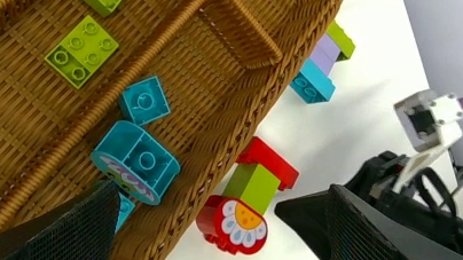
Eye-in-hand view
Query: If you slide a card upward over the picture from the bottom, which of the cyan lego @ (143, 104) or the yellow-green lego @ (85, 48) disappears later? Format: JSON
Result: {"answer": "the yellow-green lego"}
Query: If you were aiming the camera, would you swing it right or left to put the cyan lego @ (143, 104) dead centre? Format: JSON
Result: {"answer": "left"}
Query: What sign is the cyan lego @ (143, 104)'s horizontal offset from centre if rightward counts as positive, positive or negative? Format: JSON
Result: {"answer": "negative"}
